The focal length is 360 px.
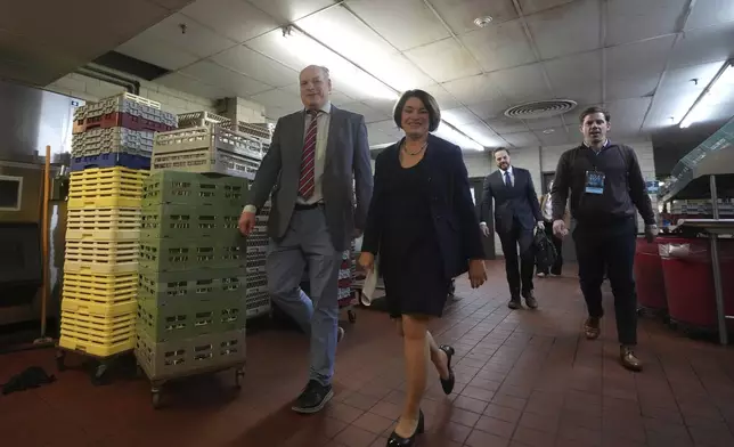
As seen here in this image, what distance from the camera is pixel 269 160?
1914 mm

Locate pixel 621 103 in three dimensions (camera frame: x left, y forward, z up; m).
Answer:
(-4.49, 6.38, 2.12)

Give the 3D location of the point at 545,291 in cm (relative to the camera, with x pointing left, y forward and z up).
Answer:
(-251, 509, -95)

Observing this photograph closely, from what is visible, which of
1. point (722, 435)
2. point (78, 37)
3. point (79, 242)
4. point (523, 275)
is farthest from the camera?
point (523, 275)

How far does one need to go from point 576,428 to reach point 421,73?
4.66 meters

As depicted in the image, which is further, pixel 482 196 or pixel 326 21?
pixel 482 196

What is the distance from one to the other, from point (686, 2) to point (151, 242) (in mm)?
5027

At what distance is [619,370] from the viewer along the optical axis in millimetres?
2172

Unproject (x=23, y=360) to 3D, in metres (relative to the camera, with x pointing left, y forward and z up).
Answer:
(2.31, 2.43, -0.92)

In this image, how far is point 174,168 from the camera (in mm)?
2143

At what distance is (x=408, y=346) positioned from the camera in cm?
142

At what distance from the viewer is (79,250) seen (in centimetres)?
219

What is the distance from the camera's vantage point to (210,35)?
3.98m

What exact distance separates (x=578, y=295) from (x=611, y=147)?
9.36ft

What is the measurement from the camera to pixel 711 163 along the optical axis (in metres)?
3.51

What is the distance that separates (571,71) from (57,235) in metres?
6.25

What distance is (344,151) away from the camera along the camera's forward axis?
6.03 feet

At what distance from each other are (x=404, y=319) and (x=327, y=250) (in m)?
0.53

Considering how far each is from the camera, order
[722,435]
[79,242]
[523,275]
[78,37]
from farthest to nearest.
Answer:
[523,275], [78,37], [79,242], [722,435]

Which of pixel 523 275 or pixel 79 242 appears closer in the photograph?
pixel 79 242

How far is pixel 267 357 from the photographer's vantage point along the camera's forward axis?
2459 mm

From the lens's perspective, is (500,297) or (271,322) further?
(500,297)

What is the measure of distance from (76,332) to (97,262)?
17.4 inches
